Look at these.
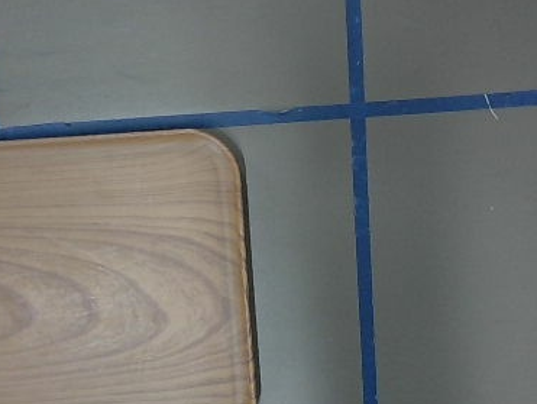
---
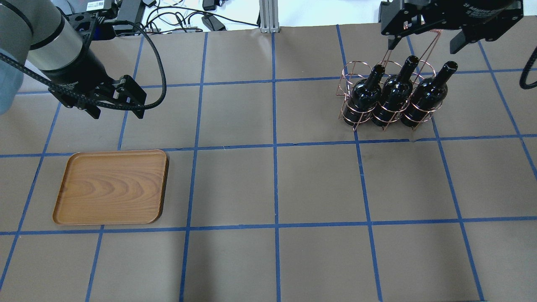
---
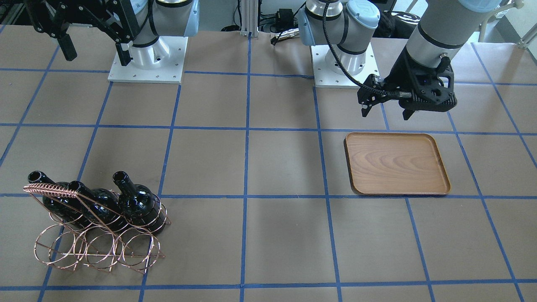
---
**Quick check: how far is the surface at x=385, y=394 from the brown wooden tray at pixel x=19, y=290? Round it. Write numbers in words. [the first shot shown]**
Ten inches.

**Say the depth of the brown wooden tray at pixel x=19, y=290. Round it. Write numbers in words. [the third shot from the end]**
Eighteen inches.

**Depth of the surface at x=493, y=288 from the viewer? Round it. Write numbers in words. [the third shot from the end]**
Eighteen inches.

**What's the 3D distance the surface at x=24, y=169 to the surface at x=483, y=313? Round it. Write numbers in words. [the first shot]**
Thirteen inches.

